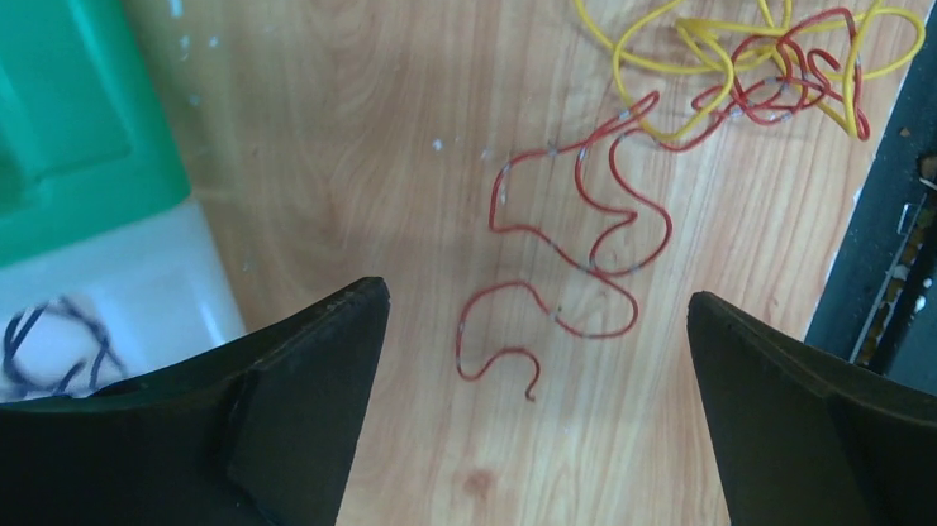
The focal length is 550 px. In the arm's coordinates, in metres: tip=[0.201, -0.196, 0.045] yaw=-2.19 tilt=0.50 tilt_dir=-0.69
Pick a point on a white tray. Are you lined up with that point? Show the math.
White tray: at (118, 288)
Going straight down, the gripper lands at: (533, 246)
Gap right in the image: about -0.100 m
Gap up in the image: about 0.010 m (measured parallel to the ground, though from here the point appears below the landing spot)
Image right, in the arm's axes = (cos(yaw), sin(yaw)) = (cos(-2.19), sin(-2.19)) = (-0.580, -0.814)
Image up, in the arm's axes = (-sin(yaw), cos(yaw)) = (0.814, -0.580)
Move = gap right * image right + gap up * image up = -0.100 * (-0.580, -0.814) + 0.010 * (0.814, -0.580) = (0.066, 0.076) m
New position = tip + move = (0.201, -0.196) + (0.066, 0.076) = (0.267, -0.120) m
Length of the move = sqrt(0.066^2 + 0.076^2) = 0.101 m
Lined up (within 0.02 m)? 0.101 >= 0.02, so no
